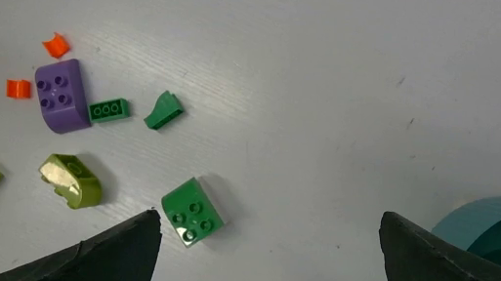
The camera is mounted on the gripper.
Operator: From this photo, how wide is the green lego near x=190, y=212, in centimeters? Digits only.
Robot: 3
